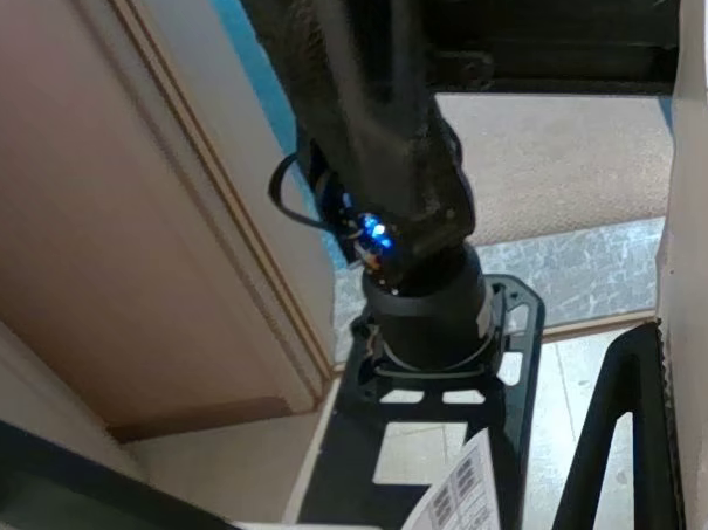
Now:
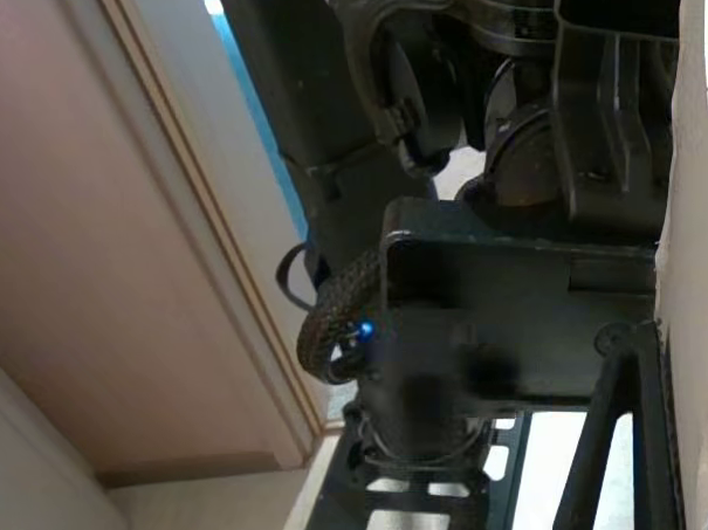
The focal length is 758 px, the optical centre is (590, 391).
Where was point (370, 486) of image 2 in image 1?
[383, 398]
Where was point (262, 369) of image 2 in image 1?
[268, 314]
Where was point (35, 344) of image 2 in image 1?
[36, 297]
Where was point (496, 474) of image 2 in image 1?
[511, 379]
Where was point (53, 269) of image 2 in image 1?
[46, 216]
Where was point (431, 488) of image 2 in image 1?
[445, 396]
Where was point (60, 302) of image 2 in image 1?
[56, 251]
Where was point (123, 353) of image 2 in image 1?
[125, 302]
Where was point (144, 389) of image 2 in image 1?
[150, 338]
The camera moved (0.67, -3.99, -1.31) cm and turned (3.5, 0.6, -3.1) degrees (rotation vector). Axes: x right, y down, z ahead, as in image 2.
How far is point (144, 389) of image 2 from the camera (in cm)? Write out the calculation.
Same point in image 1: (150, 338)
Lens distortion: small
With the camera's turn undone = (150, 338) rotated by (-3.5, -0.6, 3.1) degrees = (143, 360)
Parallax in y = 360 - 389 = -29 px
Pixels from centre = 360 - 391 = -31 px
Depth = (focal length * move down - pixels from centre * move ahead) / parallax = (758 * (-3.99) - (-31) * (-1.31)) / (-29) = (-3024.42 - 40.61) / (-29) = -3065.03 / (-29) = 105.7 cm
